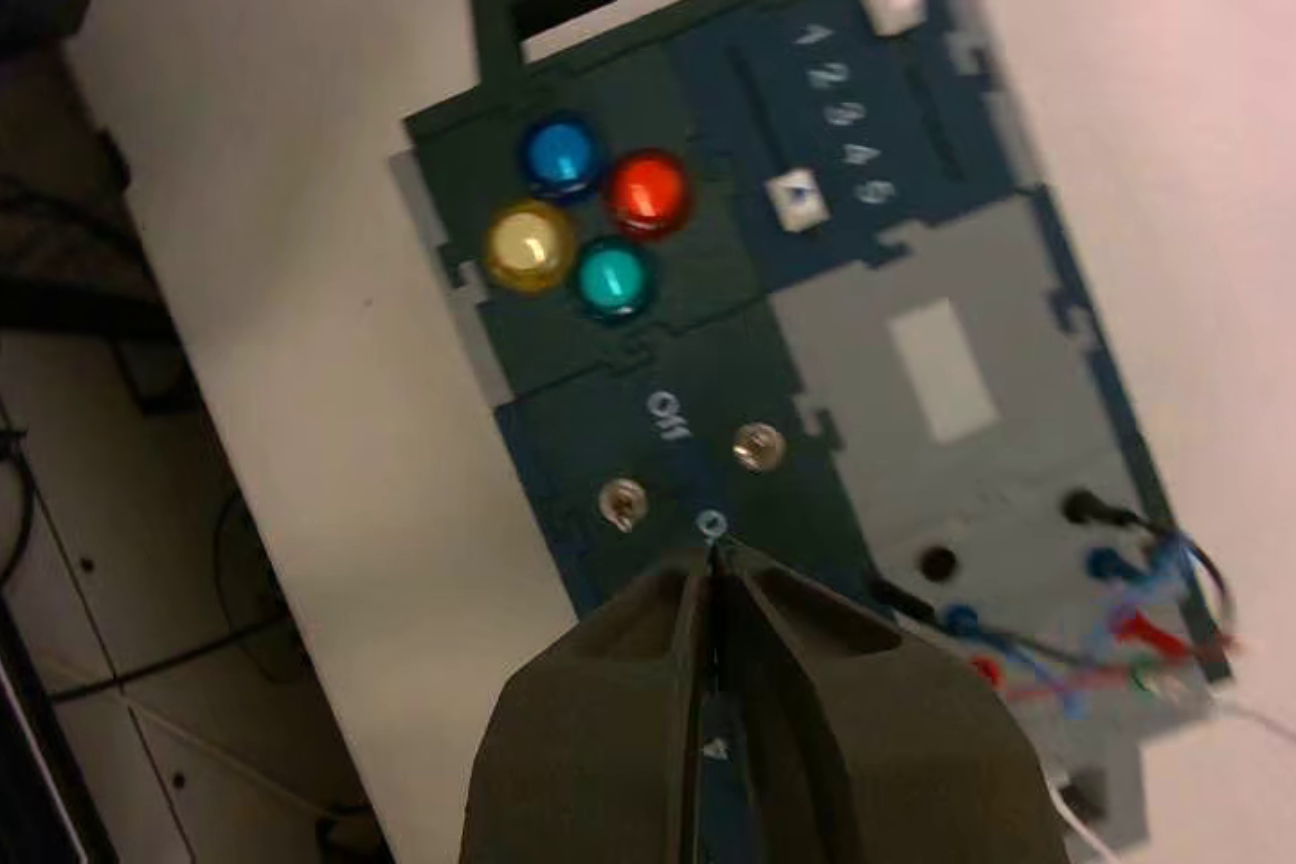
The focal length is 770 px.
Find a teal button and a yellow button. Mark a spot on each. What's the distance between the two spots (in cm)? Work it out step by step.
Teal button: at (614, 269), depth ≈ 26.8 cm
Yellow button: at (530, 243), depth ≈ 26.9 cm
Gap across the image ≈ 3.1 cm
Depth gap = 26.9 − 26.8 = 0.1 cm
Straight-line distance = √(gap across the image² + depth gap²) = √(3.1² + 0.1²) = 3.1 cm
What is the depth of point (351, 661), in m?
0.377
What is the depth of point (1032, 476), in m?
0.279
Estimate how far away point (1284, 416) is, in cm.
35.8
